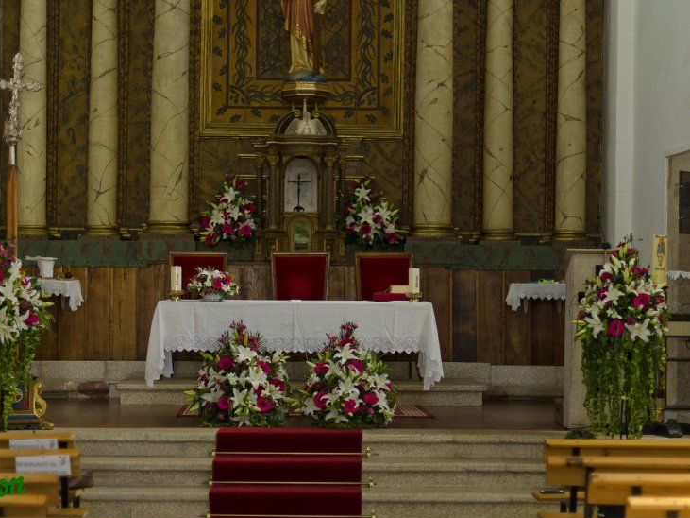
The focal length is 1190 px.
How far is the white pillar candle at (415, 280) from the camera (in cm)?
1081.2
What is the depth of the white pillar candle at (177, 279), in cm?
1089.1
